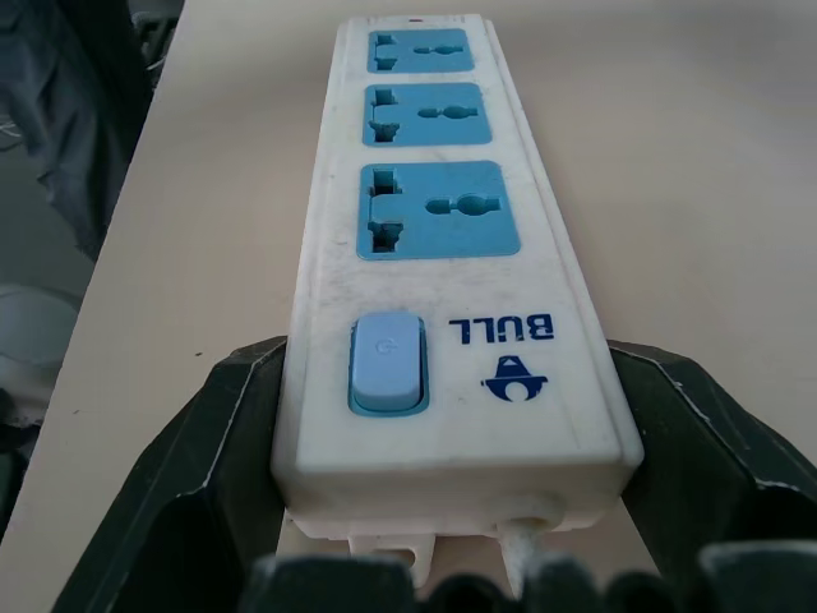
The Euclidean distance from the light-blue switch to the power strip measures 2.9 cm.
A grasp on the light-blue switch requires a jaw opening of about 1.2 cm.
